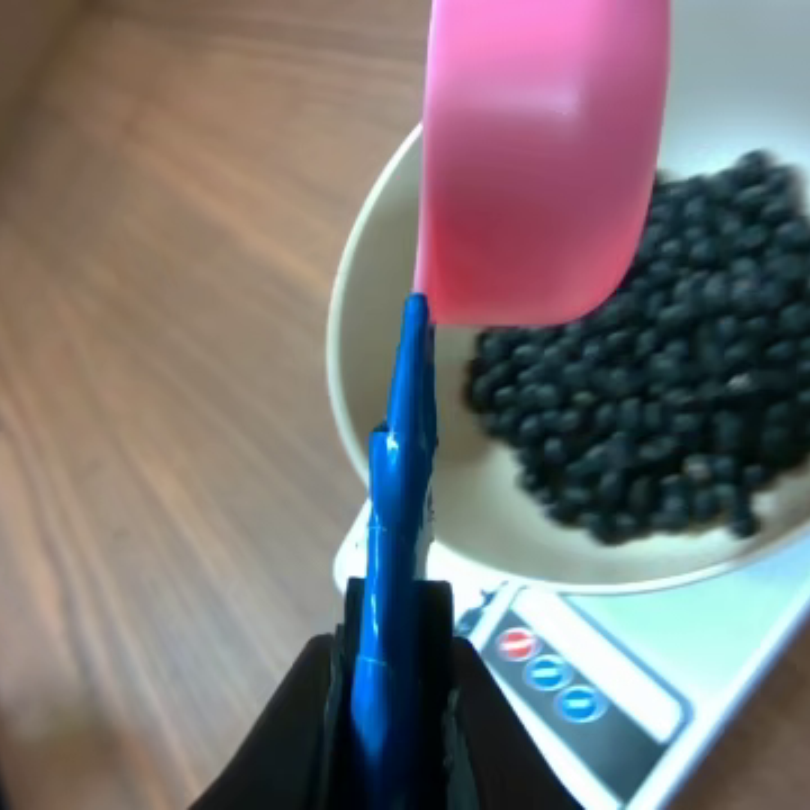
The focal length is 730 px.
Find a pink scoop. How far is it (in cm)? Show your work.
Location: (547, 68)
Edges: (423, 155), (653, 167)
Size in the image = √((653 - 423)² + (167 - 155)²) = 230 px
True size ≈ 3.6 cm
Depth = focal length · true size / size in the image = 730 · 3.6 / 230 = 11.4 cm
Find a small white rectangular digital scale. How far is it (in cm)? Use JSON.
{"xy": [628, 673], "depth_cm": 22.6}
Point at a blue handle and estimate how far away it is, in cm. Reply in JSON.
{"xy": [403, 439], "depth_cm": 9.3}
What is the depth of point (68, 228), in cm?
60.9
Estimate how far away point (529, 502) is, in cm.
23.4
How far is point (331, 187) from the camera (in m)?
0.419
